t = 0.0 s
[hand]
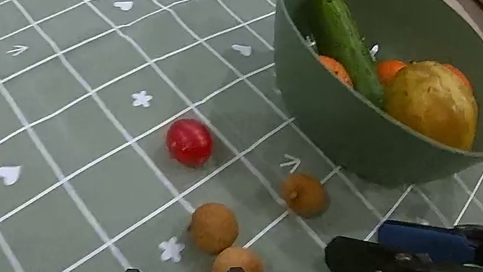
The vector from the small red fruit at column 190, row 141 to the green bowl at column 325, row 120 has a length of 80 mm.
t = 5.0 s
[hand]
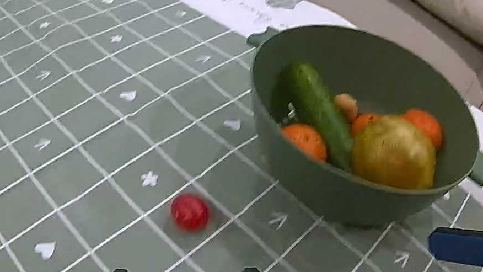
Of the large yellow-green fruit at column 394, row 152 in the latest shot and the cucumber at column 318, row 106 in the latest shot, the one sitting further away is the cucumber.
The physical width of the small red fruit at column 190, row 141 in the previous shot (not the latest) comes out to 28 mm.
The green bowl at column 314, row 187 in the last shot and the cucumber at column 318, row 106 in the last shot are 90 mm apart.
